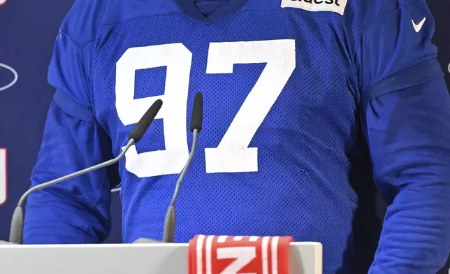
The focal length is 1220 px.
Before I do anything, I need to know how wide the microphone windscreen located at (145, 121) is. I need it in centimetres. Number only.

2

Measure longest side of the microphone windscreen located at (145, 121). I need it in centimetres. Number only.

8

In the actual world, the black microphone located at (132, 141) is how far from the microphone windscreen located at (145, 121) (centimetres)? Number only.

5

